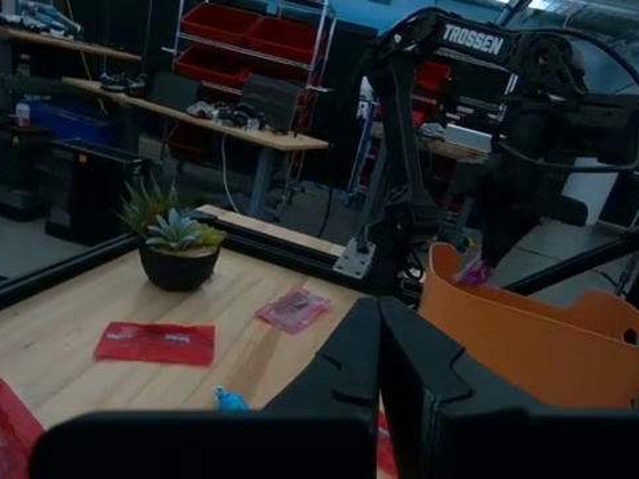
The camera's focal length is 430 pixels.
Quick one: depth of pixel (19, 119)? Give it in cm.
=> About 235.2 centimeters.
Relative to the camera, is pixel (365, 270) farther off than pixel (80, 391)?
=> Yep.
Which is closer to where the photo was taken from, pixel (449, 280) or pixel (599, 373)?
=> Pixel (599, 373).
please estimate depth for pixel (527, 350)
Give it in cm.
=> About 45.9 centimeters.
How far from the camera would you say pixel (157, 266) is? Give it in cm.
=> About 53.3 centimeters.
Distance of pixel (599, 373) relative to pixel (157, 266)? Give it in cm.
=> About 51.8 centimeters.
